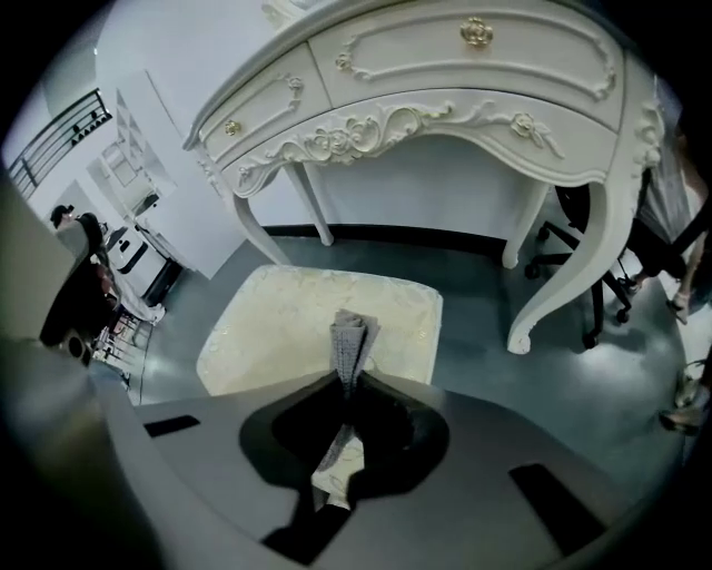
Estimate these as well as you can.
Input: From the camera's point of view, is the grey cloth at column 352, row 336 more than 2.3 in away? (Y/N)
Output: Y
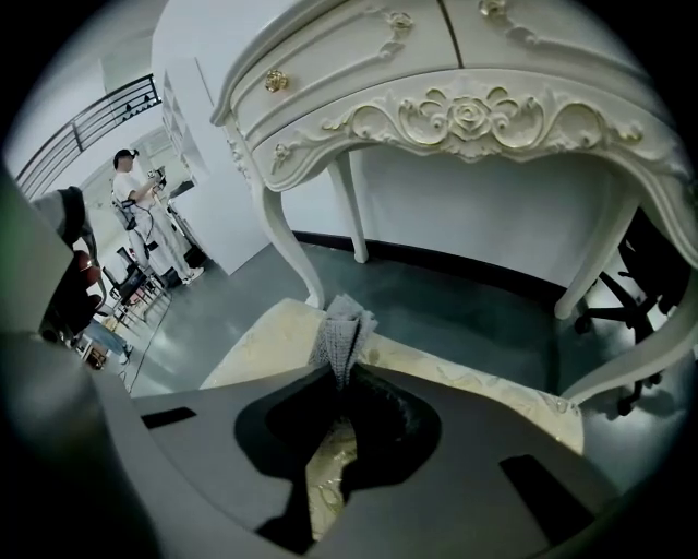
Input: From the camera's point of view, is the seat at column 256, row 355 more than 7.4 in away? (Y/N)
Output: N
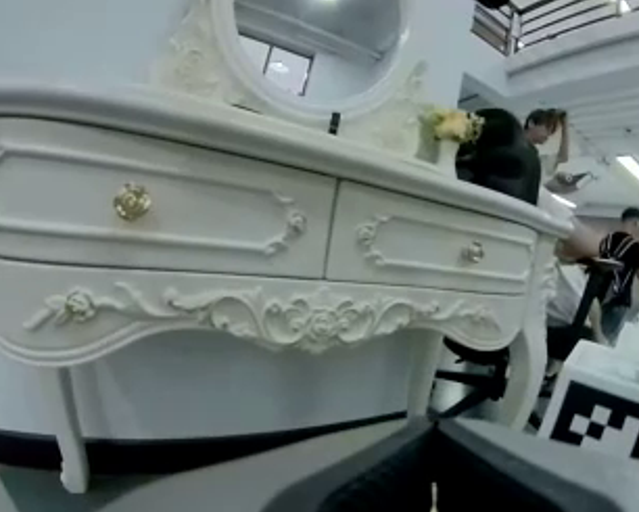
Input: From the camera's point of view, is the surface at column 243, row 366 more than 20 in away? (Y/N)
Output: Y
